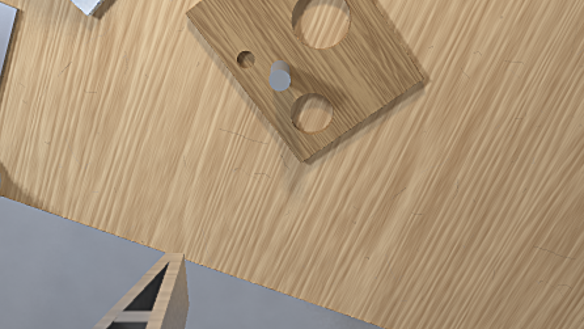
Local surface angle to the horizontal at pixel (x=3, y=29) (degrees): 1°
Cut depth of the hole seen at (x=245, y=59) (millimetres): 6 millimeters
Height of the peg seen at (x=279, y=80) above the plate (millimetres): 52 millimeters
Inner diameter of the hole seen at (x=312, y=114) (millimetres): 41 millimeters
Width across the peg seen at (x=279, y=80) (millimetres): 18 millimeters
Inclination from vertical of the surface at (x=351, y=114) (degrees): 90°
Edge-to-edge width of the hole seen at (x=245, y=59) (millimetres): 17 millimeters
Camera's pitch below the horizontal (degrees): 70°
